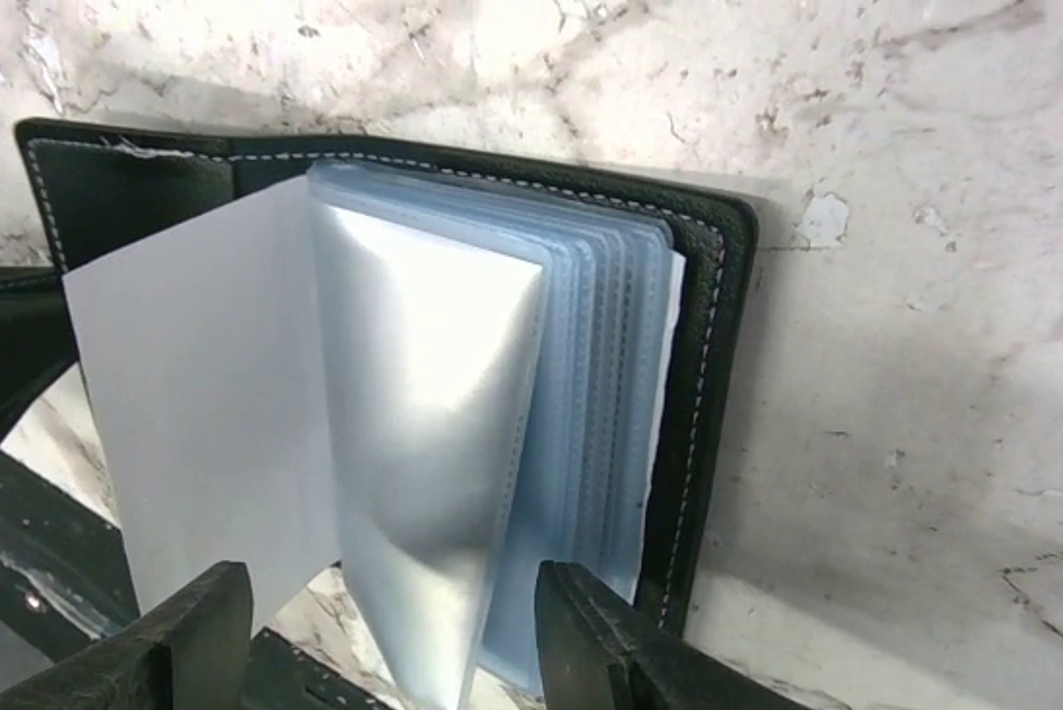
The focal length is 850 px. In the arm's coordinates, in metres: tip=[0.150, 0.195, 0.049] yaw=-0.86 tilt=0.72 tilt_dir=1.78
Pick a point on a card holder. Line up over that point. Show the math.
Card holder: at (127, 183)
Going straight down, the gripper lands at: (433, 545)
Error right in the image ~ -0.099 m
Error up in the image ~ 0.049 m
Image right, in the arm's axes = (cos(yaw), sin(yaw)) = (cos(-0.86), sin(-0.86)) = (0.652, -0.758)
Image up, in the arm's axes = (-sin(yaw), cos(yaw)) = (0.758, 0.652)
Move = error right * image right + error up * image up = -0.099 * (0.652, -0.758) + 0.049 * (0.758, 0.652) = (-0.027, 0.107) m
Target = tip + move = (0.150, 0.195) + (-0.027, 0.107) = (0.123, 0.302) m
Length of the move = sqrt((-0.027)**2 + 0.107**2) = 0.110 m
Lined up before the move (within 0.02 m)? 0.110 >= 0.02, so no
